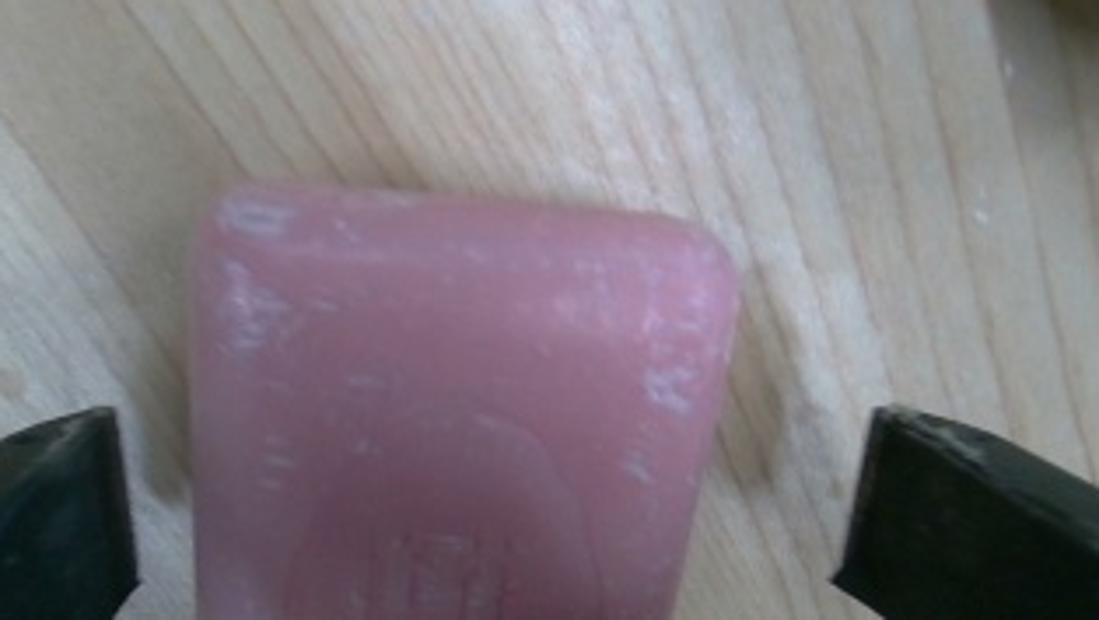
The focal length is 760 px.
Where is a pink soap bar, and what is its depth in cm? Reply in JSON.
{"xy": [460, 352], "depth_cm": 6.4}
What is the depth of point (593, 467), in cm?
6.7
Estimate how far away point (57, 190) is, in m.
0.090
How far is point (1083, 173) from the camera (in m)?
0.094
